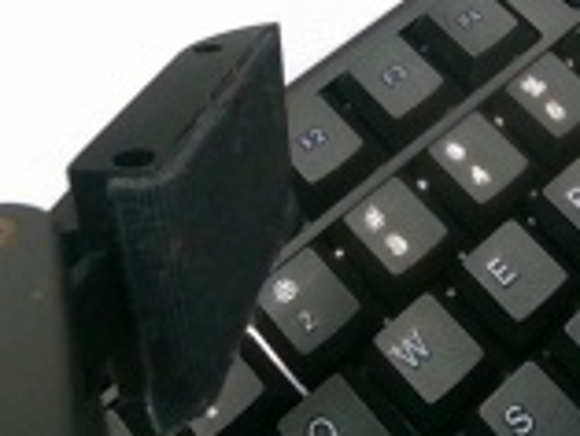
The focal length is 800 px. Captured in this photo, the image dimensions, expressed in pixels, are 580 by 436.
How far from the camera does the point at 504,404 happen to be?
121mm

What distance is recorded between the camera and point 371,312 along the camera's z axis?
5.18 inches

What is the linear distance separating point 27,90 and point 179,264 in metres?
0.111

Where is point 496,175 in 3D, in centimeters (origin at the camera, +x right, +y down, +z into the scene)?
(3.5, -0.7, 13.4)

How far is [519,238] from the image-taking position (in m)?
0.130

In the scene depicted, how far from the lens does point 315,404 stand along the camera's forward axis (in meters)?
0.126

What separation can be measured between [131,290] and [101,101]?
101 millimetres

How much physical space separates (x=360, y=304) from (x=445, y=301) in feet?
0.045

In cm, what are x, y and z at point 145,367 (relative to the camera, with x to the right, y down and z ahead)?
(-1.4, 1.5, 8.8)

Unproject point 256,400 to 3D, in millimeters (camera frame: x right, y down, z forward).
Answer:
(-4, 28, 128)

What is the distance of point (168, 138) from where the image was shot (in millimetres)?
86

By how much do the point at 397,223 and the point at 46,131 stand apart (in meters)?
0.081

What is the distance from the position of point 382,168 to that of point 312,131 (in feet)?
0.045

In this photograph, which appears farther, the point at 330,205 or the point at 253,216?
the point at 330,205

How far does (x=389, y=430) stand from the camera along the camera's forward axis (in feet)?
0.406

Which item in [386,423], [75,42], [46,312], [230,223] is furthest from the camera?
[75,42]

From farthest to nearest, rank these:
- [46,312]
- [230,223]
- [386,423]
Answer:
[386,423]
[230,223]
[46,312]

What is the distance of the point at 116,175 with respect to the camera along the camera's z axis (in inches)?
3.19

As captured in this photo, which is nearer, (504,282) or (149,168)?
(149,168)

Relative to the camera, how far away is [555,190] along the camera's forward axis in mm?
131

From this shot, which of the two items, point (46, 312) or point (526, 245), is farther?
point (526, 245)

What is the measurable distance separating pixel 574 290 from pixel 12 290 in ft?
0.285

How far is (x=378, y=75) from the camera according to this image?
14.5 cm
